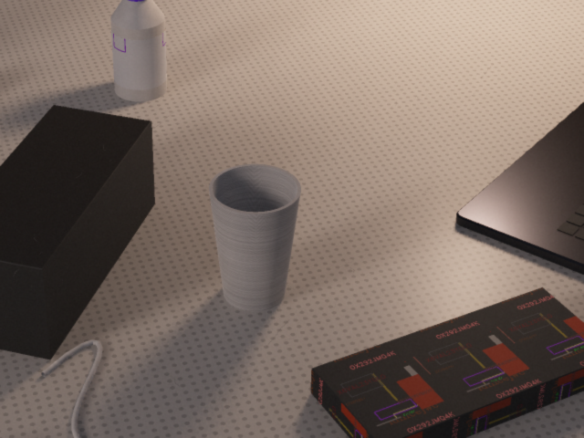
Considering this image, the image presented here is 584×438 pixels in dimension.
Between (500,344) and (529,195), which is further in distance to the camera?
(529,195)

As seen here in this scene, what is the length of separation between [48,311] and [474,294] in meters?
0.39

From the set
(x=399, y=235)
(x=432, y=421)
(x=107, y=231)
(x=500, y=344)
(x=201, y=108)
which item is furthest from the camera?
(x=201, y=108)

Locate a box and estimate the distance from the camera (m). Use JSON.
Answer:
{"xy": [67, 219], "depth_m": 1.210}

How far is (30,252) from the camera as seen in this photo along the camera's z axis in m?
1.17

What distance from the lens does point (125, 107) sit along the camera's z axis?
156.8cm

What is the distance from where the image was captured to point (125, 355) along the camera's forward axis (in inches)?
47.70

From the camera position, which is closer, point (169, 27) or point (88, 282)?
point (88, 282)

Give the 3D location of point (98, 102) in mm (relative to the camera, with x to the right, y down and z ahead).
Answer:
(-217, -130, 1576)

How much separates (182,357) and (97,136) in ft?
0.80

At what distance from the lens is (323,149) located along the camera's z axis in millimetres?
1503

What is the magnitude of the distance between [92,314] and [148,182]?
0.17 metres

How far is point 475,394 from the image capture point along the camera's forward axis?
1.14 meters

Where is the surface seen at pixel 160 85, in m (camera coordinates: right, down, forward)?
(-0.148, -0.150, 1.581)

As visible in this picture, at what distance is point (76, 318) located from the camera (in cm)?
124.6

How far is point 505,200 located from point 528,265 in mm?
95

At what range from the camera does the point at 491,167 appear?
4.854ft

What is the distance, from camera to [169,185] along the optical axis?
1.44m
